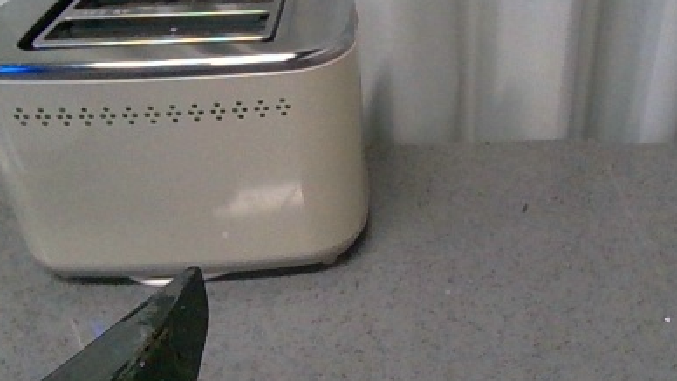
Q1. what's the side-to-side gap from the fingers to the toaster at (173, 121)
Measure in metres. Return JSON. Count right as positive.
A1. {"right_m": -0.164}

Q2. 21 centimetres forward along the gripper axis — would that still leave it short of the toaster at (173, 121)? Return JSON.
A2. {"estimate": true}

